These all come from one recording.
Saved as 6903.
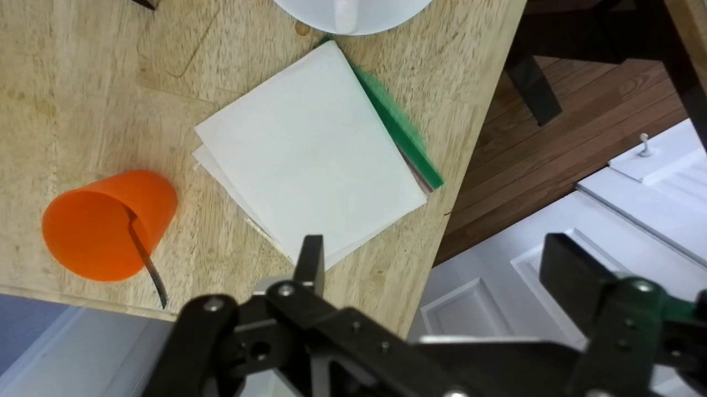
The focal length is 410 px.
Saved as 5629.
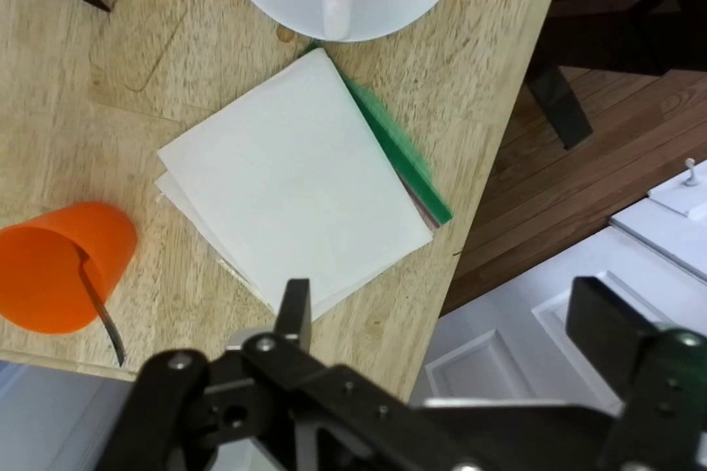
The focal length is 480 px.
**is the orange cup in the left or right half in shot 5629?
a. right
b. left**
b

